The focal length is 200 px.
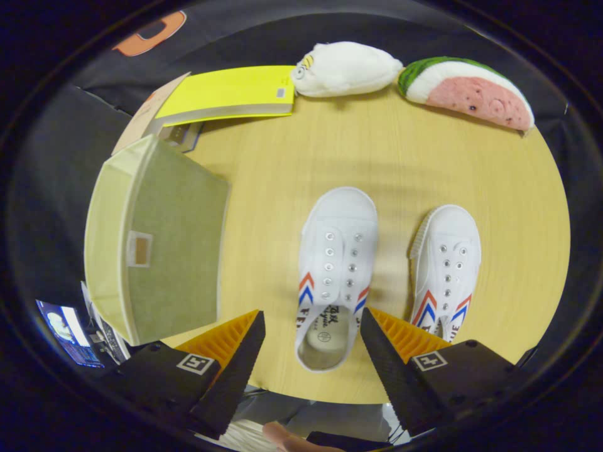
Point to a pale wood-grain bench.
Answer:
(382, 144)

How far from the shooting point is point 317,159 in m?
0.281

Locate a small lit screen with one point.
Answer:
[69, 331]

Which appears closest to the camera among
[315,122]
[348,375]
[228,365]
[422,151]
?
[228,365]

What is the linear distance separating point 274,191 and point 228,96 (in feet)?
0.773

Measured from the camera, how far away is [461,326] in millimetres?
168

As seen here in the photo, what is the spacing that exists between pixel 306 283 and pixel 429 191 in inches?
8.21

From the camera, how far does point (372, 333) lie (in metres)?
0.113

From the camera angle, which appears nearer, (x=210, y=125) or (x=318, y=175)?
(x=318, y=175)

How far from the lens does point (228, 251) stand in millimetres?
283

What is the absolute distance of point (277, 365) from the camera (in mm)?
224

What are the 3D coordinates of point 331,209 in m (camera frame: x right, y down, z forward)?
(0.033, -0.021, 0.219)

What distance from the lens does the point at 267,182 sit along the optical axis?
29.2 cm

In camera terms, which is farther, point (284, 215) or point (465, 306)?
point (284, 215)

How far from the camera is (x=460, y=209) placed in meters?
0.171

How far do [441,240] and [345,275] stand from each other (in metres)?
0.109

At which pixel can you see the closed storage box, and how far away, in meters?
(156,245), 0.174 meters

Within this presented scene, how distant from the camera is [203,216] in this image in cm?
25.1

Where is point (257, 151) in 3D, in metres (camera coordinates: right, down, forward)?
(-0.074, -0.142, 0.312)

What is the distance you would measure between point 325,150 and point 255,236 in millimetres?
176
